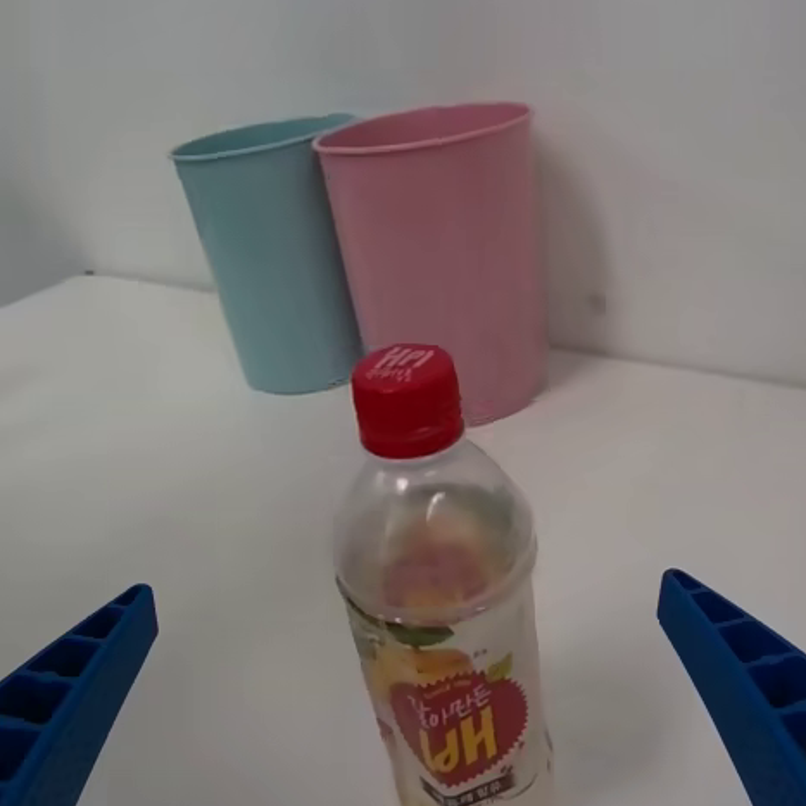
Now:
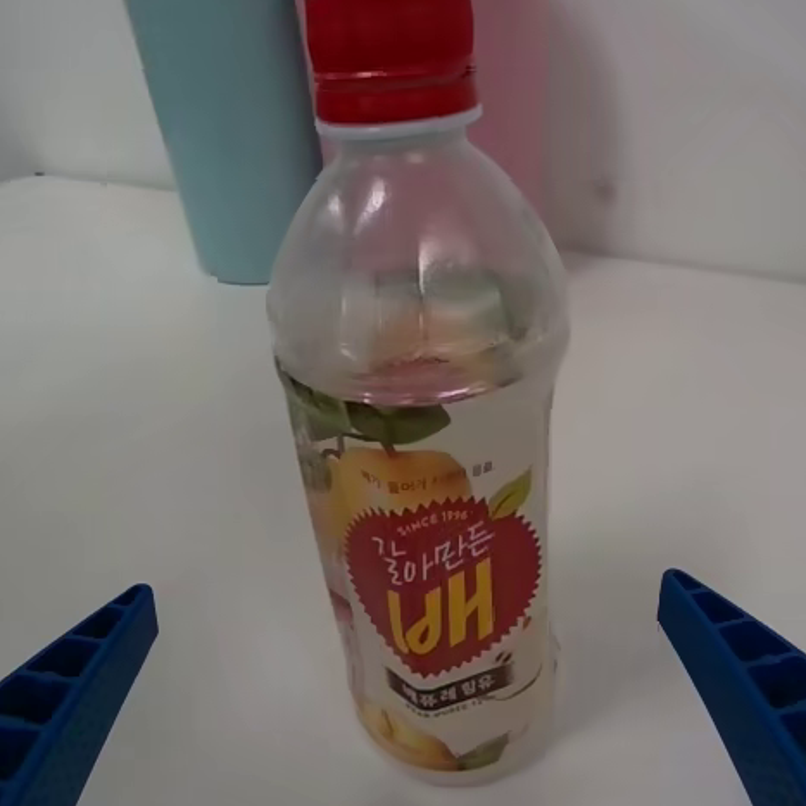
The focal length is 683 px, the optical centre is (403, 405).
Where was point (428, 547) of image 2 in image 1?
[446, 704]
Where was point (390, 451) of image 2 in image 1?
[416, 649]
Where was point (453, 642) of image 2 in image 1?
[468, 762]
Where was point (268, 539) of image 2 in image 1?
[322, 651]
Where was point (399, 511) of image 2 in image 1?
[424, 685]
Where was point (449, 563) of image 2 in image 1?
[461, 712]
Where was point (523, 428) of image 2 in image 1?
[506, 627]
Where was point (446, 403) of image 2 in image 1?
[451, 624]
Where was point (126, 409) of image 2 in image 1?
[194, 527]
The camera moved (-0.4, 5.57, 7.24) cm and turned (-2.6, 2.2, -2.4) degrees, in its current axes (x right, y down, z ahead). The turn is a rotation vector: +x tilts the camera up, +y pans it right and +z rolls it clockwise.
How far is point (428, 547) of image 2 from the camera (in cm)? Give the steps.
Match in image 1: (446, 704)
Lens distortion: small
Without the rotation = (446, 704) rotated by (2.6, -2.2, 2.4) degrees = (408, 668)
Shift in y = 668 - 547 = 121 px
Pixels from centre = 668 - 405 = 263 px
Depth = (focal length · move down - pixels from centre · move ahead) / shift = (683 · 5.57 - 263 · 7.24) / 121 = (3804.31 - 1904.12) / 121 = 1900.19 / 121 = 15.7 cm
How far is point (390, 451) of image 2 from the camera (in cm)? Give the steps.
Match in image 1: (416, 649)
Lens distortion: small
Without the rotation = (416, 649) rotated by (2.6, -2.2, 2.4) degrees = (380, 614)
Shift in y = 614 - 451 = 163 px
Pixels from centre = 614 - 405 = 209 px
Depth = (focal length · move down - pixels from centre · move ahead) / shift = (683 · 5.57 - 209 · 7.24) / 163 = (3804.31 - 1513.16) / 163 = 2291.15 / 163 = 14.1 cm
